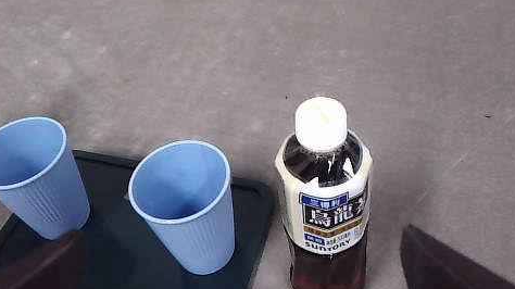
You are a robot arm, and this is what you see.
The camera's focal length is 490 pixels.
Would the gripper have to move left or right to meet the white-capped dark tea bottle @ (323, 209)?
right
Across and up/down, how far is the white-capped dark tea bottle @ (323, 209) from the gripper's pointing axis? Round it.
2 in to the right / 3 in down
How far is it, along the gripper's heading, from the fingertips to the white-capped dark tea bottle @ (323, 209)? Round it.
~6 in
